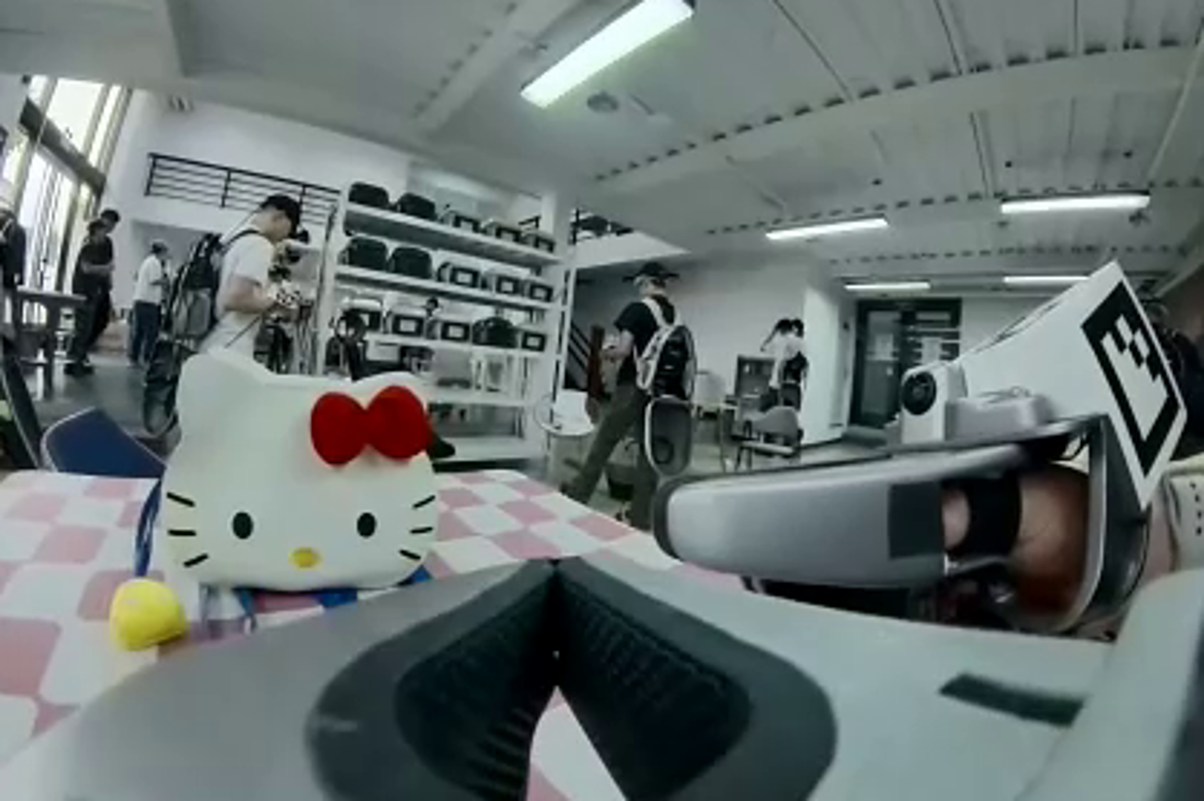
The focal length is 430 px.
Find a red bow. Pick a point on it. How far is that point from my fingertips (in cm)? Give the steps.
Where the fingertips would meet: pixel (576, 547), depth ~ 11.0 cm
Red bow: pixel (390, 424), depth ~ 35.9 cm
Ahead = object depth - fingertip depth = 35.9 - 11.0 = 24.9 cm
Right of the fingertips ~ -14.2 cm
Down from the fingertips ~ 1.3 cm
Distance = sqrt(ahead**2 + right**2 + down**2) = sqrt(24.9**2 + (-14.2)**2 + 1.3**2) = 28.7 cm
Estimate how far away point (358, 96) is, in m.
3.11
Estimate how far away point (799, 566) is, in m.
0.10
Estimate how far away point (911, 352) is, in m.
5.49
